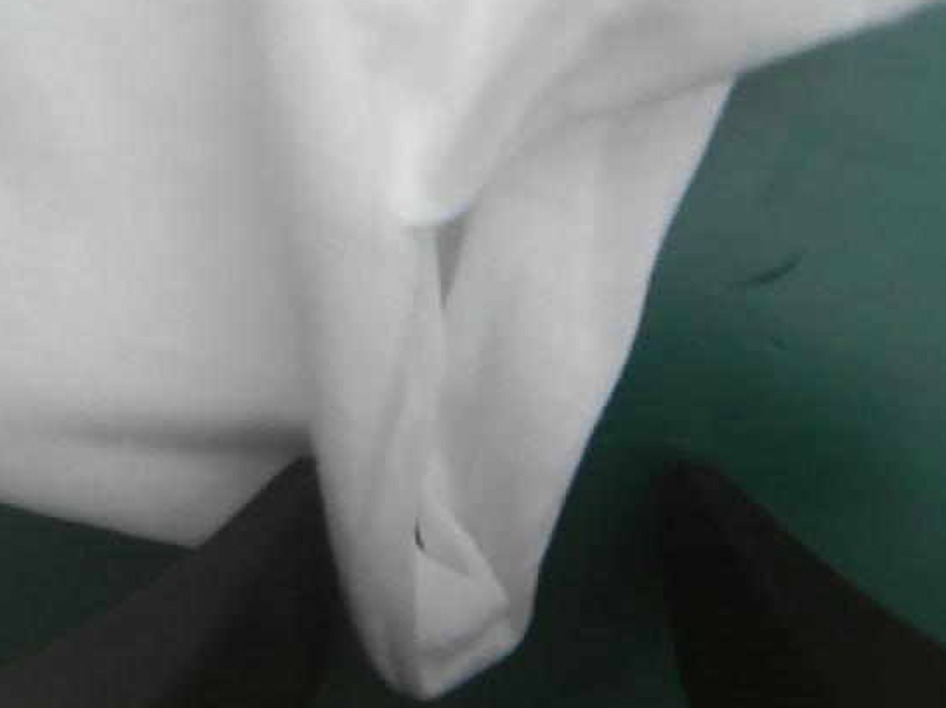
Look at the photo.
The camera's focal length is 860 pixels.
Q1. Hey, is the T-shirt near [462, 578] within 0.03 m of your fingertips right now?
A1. yes

